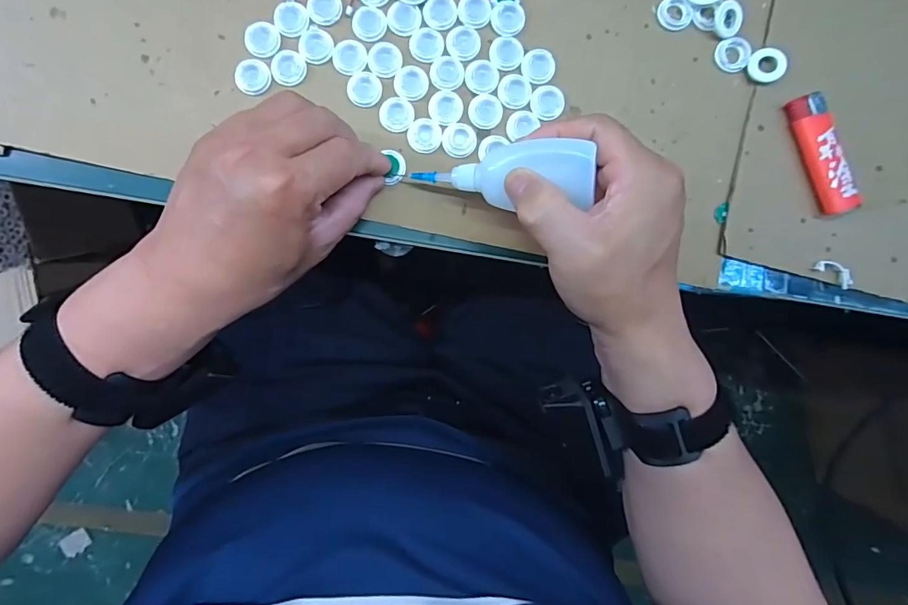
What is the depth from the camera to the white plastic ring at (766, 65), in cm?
30.6
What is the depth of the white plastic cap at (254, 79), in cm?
30.0
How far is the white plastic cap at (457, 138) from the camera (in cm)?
30.4
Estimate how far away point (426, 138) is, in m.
0.303
